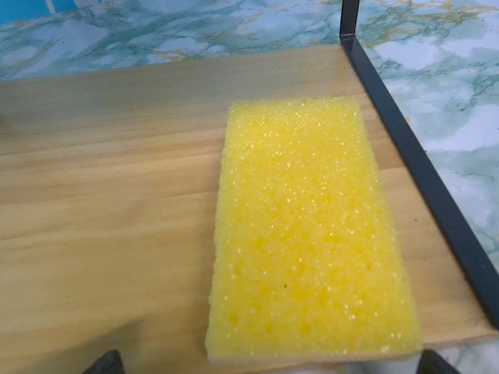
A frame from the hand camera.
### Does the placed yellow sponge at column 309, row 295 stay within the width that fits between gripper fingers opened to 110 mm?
yes

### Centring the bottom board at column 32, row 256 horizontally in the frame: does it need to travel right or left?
right

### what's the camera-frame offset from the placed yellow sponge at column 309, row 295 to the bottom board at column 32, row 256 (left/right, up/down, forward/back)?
120 mm left, 5 mm up, 37 mm forward

